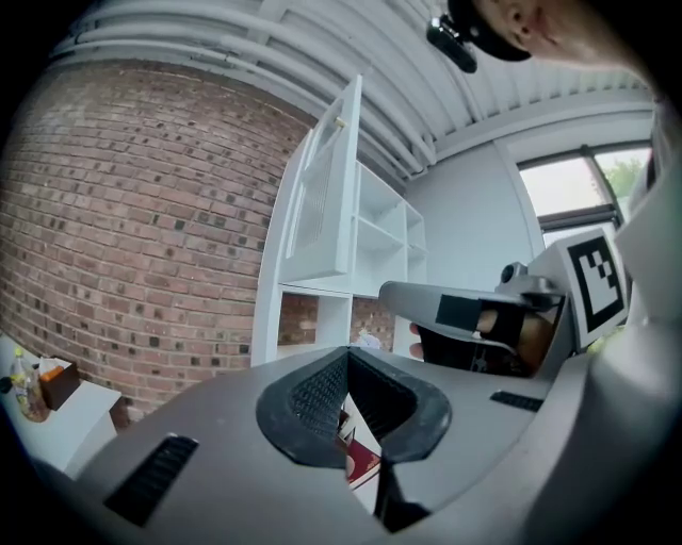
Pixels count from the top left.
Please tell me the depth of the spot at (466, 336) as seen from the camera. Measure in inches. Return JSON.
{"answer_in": 3.2}
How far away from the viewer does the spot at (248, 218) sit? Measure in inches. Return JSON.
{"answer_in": 25.7}
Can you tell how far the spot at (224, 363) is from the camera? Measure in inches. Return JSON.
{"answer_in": 20.5}
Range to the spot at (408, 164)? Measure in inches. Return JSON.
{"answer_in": 51.6}
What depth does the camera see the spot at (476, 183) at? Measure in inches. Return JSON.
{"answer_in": 42.5}
